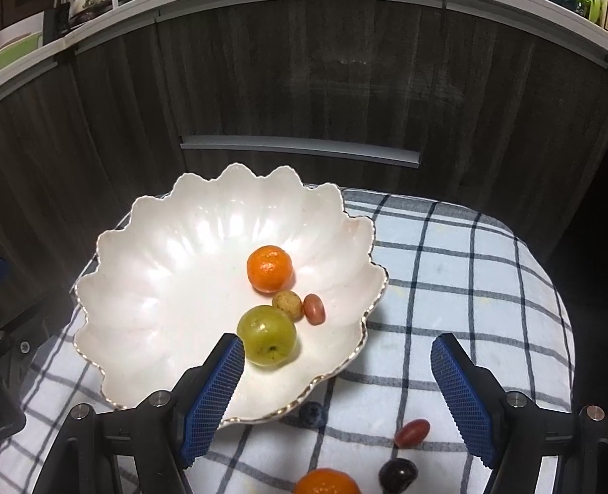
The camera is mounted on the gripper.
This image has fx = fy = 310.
camera-to-spot at (x=258, y=38) distance	48.8 cm
the spot at (x=377, y=182) observed depth	65.5 cm
depth difference (the spot at (x=529, y=37) farther than the spot at (x=463, y=462))	16.0 cm
